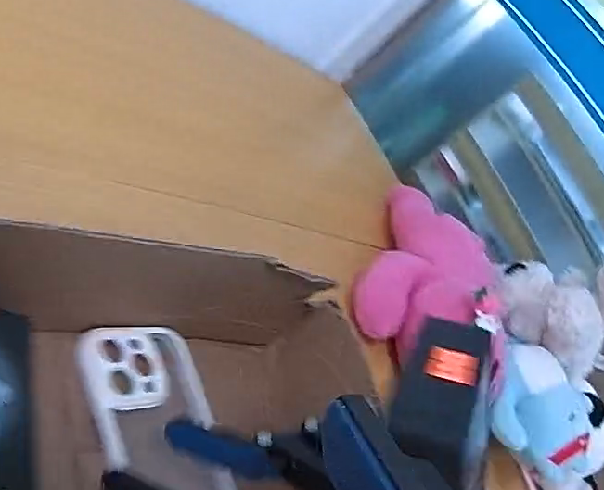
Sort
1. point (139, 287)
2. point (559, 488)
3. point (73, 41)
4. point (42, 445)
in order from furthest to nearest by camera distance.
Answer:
point (559, 488) → point (73, 41) → point (139, 287) → point (42, 445)

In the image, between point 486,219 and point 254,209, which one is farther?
point 486,219

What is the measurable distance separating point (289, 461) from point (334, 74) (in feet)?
2.917

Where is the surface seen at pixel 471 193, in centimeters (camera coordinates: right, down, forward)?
(30.0, -8.8, 96.7)

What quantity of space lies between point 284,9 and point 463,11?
1.149ft

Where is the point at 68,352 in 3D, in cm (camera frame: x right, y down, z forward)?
(-12.7, 6.0, 29.1)

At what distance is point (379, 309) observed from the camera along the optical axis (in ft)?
1.824

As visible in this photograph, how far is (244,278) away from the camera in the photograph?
0.347 m

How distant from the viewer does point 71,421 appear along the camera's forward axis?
270 mm

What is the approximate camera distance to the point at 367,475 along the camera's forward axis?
0.305 ft

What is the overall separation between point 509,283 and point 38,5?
2.210 ft

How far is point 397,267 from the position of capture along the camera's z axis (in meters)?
0.599

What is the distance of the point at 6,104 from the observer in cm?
37.2

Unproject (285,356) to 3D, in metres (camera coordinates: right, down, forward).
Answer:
(-0.011, 0.080, 0.410)

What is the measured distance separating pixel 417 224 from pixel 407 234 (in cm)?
2.0

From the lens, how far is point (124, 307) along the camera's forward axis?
0.308m

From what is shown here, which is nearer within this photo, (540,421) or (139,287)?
(139,287)

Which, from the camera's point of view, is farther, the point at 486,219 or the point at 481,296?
the point at 486,219

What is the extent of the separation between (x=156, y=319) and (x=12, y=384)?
0.126m

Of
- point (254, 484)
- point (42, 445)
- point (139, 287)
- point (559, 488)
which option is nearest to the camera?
point (42, 445)

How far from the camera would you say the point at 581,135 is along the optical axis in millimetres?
841

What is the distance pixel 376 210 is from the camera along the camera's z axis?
0.784m

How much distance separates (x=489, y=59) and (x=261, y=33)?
0.412m
